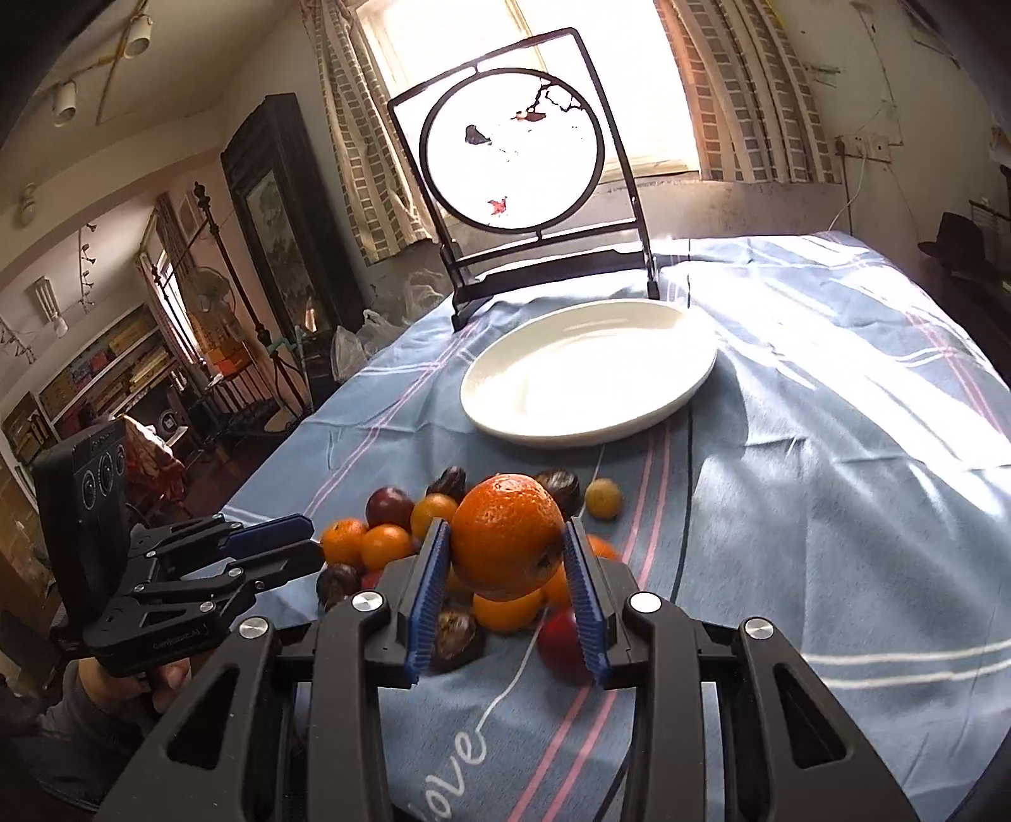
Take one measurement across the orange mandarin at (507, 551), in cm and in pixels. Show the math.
True size ~ 4.3 cm
Endpoints: (507, 474), (507, 601)
Size in pixels = 601 - 474 = 127 px
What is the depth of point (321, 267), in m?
1.50
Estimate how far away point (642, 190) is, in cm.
103.3
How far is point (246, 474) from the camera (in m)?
2.28
